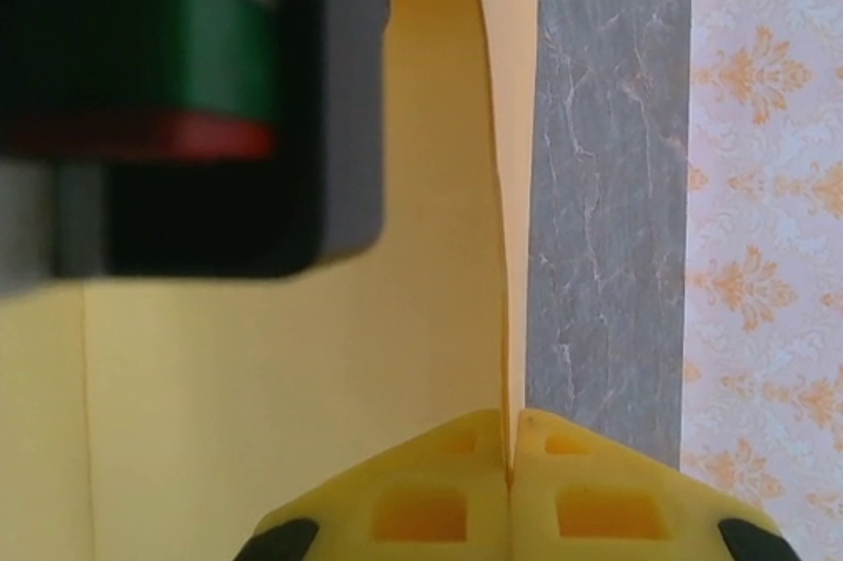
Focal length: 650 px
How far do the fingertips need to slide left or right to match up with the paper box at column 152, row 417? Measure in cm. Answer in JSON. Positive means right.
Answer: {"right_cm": -9.1}
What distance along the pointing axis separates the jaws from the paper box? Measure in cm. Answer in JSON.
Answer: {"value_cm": 5.2}
